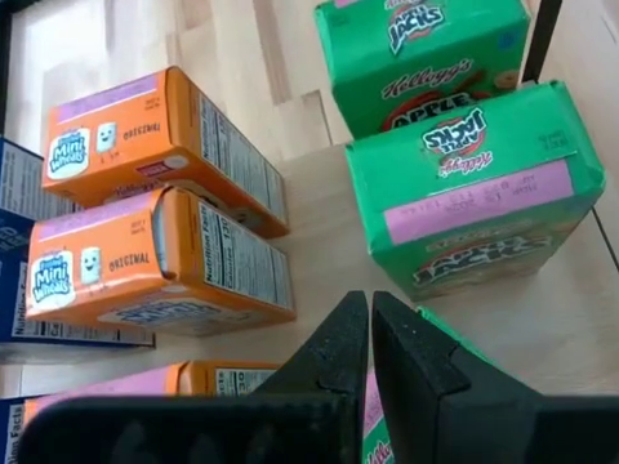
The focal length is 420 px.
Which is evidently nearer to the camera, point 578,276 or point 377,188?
point 377,188

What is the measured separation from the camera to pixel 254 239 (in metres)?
0.223

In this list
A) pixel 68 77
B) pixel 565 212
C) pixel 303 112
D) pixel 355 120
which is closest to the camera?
pixel 565 212

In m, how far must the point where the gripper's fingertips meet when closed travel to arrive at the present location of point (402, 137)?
0.061

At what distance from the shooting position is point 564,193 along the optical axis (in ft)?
0.381

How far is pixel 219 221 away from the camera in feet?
0.628

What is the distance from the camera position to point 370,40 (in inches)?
5.97

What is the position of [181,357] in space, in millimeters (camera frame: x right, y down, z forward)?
(-84, 83, 279)

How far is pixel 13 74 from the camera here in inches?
20.08

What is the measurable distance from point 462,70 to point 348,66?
4.4 cm

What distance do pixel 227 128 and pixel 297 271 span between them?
0.326ft

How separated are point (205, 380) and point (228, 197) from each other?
98 mm

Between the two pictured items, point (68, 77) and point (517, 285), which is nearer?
point (517, 285)

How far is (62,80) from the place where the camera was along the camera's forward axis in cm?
47.7

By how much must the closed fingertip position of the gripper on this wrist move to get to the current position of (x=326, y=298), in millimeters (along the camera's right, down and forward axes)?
(-5, 21, 148)

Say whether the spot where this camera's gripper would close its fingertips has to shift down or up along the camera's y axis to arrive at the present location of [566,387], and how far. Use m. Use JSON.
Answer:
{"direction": "down", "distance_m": 0.057}

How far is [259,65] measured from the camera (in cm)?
39.0

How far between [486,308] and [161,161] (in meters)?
0.180

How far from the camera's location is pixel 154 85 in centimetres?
18.1

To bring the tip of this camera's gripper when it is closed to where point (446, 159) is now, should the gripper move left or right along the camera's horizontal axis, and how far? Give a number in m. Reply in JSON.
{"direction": "right", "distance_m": 0.027}

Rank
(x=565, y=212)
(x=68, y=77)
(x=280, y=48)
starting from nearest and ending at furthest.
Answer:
1. (x=565, y=212)
2. (x=280, y=48)
3. (x=68, y=77)

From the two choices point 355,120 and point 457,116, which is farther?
point 355,120

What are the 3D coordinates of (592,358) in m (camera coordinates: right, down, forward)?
(0.141, 0.064, 0.199)

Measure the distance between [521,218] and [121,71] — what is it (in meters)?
0.447

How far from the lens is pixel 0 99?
0.490 meters

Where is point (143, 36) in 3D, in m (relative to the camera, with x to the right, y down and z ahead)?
(-0.176, -0.209, 0.455)

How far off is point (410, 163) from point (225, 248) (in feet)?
0.312
